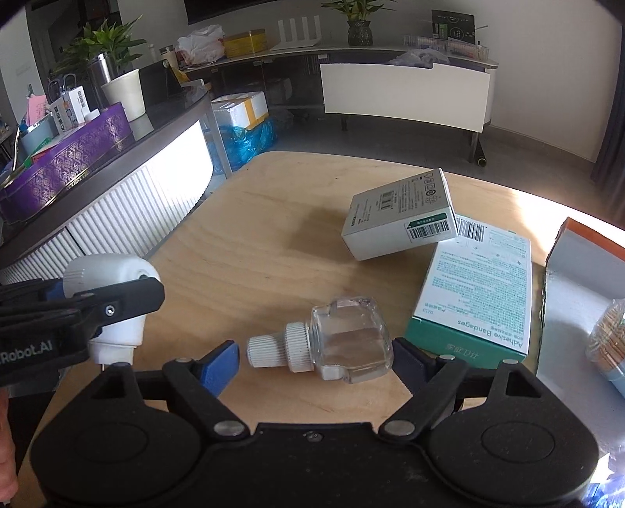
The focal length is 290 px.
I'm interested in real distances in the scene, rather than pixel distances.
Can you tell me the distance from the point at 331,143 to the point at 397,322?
115.0 cm

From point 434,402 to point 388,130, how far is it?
1.377m

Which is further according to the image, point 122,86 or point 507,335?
point 122,86

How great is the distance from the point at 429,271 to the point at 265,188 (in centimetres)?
19.3

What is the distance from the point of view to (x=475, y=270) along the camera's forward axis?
5.91 inches

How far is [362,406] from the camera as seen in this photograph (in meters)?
0.140

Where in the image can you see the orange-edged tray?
[574,254]

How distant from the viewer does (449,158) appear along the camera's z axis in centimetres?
101.1

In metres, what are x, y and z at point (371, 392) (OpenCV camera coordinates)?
(0.030, 0.061, 0.144)

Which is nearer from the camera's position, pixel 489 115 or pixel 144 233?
pixel 144 233

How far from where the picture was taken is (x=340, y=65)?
0.795 m

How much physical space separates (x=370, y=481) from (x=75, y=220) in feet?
1.613

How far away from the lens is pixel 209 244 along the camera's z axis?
23.8 centimetres

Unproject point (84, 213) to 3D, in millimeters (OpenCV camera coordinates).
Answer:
(-352, -96, 339)

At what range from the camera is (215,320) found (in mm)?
186

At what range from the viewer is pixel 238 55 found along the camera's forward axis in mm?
1076

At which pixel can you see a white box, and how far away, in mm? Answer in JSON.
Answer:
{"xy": [402, 217], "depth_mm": 165}

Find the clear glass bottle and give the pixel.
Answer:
(344, 340)

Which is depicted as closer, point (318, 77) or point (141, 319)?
point (141, 319)

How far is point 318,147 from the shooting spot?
1142 mm

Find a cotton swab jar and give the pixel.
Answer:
(609, 344)

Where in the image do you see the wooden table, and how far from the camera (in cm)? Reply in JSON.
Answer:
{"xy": [266, 242], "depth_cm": 23.0}
